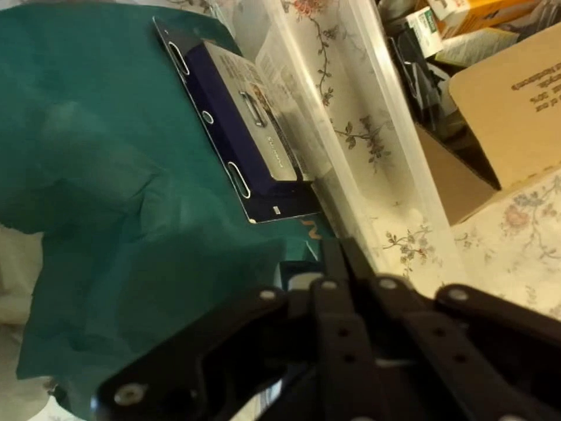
The camera sees the point at (338,349) at a depth of 9.2 centimetres.
From the viewpoint of this photo, the point at (123,405) is 8.1 centimetres away.
The additional distance from the camera to the point at (540,295), beyond the point at (404,311), is 49.7 centimetres.
The point at (489,273) has a depth from the camera of 60.3 centimetres.
The distance from the camera to the point at (467,29) is 46.7 centimetres.
distance from the point at (404,311) to the point at (123,405) is roughly 7.1 centimetres
Seen from the camera, the point at (121,390) lies at a depth of 8.4 centimetres.
